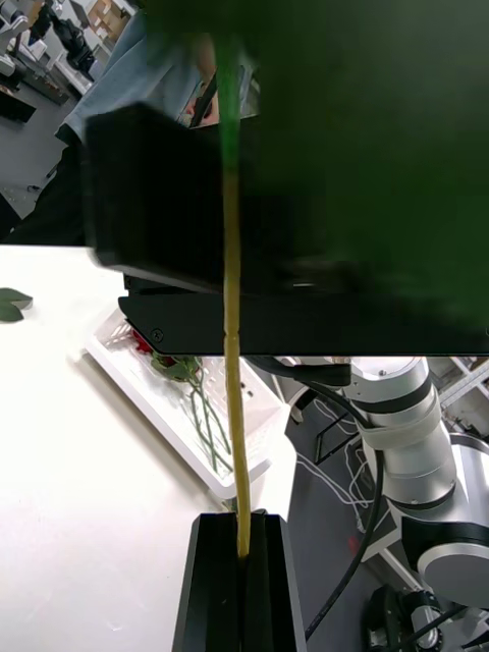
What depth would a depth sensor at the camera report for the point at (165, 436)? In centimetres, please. 63.2
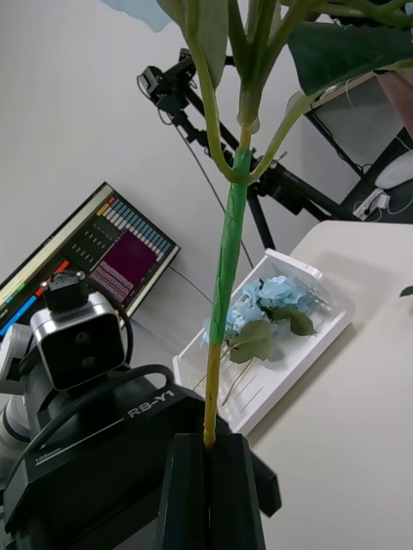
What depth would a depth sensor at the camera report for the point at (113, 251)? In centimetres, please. 199.6
